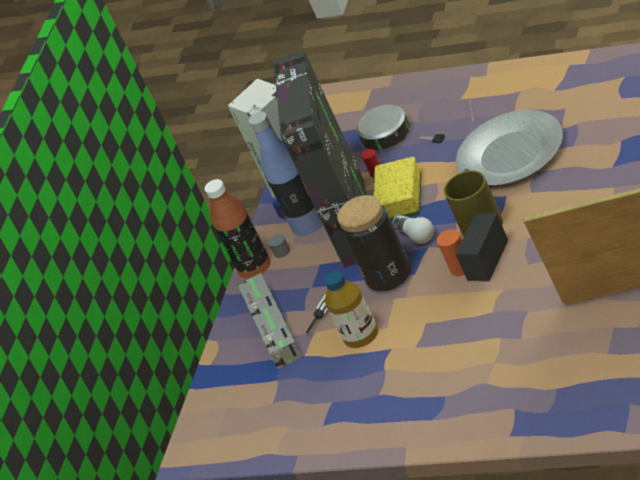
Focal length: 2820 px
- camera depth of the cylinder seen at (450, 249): 435 centimetres
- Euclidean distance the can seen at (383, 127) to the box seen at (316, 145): 36 centimetres
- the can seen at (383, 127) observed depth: 468 centimetres
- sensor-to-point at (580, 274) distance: 419 centimetres
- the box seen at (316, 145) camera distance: 435 centimetres
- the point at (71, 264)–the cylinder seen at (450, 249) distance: 72 centimetres
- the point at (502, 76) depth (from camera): 473 centimetres
